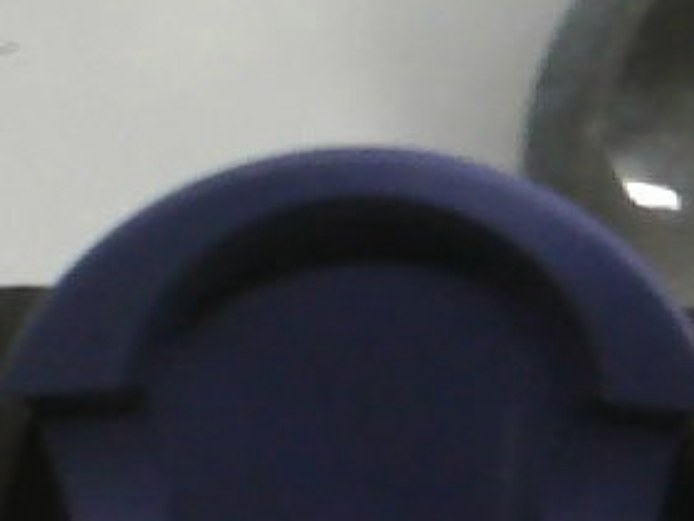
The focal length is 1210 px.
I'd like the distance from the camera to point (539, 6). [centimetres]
30.8 cm.

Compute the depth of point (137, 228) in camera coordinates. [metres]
0.093 m.

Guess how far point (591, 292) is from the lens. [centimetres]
9.3 cm.

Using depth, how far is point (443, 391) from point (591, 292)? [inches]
0.6 in.

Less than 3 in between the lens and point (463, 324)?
No.

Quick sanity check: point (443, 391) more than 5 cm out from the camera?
Yes.

